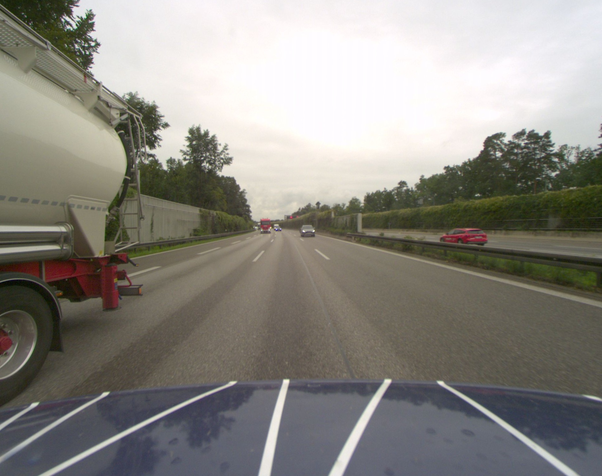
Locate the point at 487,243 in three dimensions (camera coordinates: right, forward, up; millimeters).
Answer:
(12827, 21537, -385)

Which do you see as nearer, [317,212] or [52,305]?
[52,305]

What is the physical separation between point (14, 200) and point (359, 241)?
82.7ft

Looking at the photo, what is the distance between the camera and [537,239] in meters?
31.6

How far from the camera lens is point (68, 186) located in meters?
3.44

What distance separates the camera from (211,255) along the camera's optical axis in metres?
17.9

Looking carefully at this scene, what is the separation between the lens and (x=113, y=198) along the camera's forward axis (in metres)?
4.34

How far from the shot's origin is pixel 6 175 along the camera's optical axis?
2650 millimetres

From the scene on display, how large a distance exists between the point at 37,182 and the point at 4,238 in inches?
25.5

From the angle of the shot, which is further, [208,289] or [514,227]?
[514,227]

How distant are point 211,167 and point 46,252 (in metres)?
70.9

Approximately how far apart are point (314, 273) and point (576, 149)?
99.1 meters

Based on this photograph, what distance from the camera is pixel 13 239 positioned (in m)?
3.03

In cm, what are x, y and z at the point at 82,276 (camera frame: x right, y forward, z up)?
(-327, 434, -57)

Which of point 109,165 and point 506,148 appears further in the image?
point 506,148

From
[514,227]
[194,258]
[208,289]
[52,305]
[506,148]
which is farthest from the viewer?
[506,148]

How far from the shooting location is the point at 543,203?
108 ft

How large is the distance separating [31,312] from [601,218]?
125ft

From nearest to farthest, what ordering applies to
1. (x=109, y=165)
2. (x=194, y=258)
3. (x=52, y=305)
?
(x=52, y=305) → (x=109, y=165) → (x=194, y=258)

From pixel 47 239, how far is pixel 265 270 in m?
8.33

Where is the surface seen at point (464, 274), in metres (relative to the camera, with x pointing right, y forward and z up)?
(5.25, 10.06, -1.16)

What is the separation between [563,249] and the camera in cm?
2213

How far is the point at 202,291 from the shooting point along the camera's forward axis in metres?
8.06
